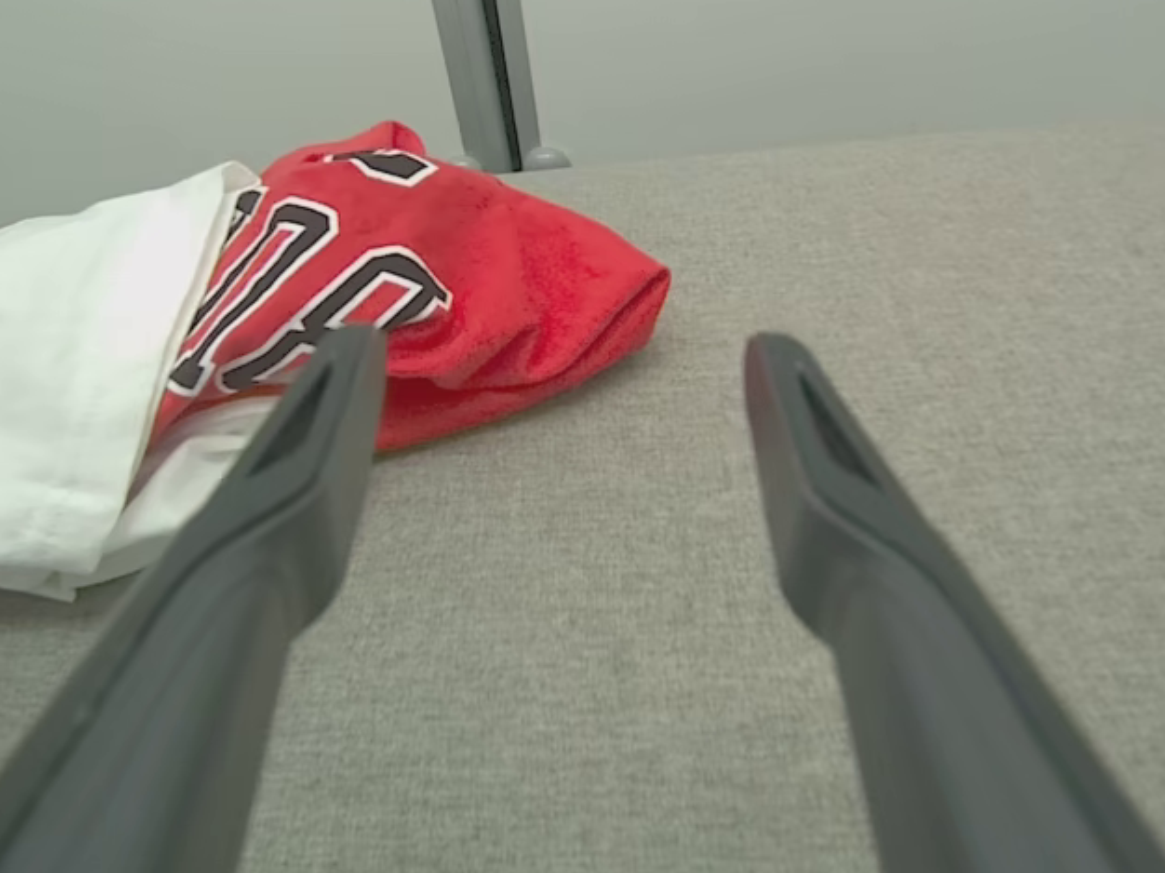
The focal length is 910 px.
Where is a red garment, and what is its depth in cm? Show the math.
Location: (384, 237)
Edges: (222, 254), (555, 392)
Span in the image = sqrt((555 - 222)^2 + (392 - 254)^2) = 360 px
Actual span ≈ 9.8 cm
Depth = focal length * actual span / span in the image = 910 * 9.8 / 360 = 24.8 cm
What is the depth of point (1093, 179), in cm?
36.6
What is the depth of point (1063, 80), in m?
0.663
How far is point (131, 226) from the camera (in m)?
0.248
